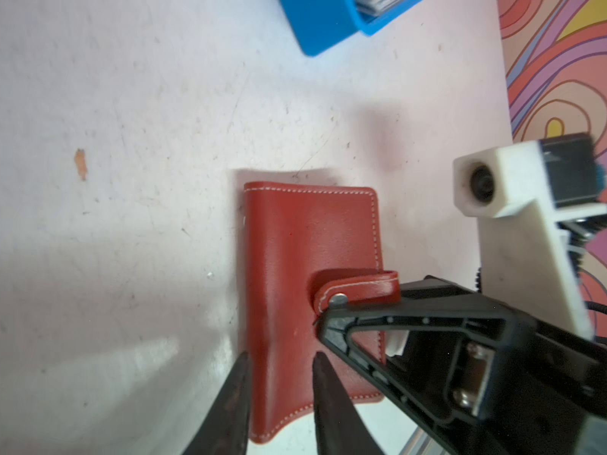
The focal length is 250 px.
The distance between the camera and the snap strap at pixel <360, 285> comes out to 12.9 cm.
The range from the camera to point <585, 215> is 12.2 cm.
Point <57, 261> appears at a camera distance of 7.4 cm.
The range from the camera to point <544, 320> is 12.8 cm.
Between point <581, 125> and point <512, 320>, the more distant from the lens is point <581, 125>.
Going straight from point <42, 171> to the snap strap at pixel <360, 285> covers 13.0 cm.
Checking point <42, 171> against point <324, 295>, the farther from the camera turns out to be point <324, 295>.
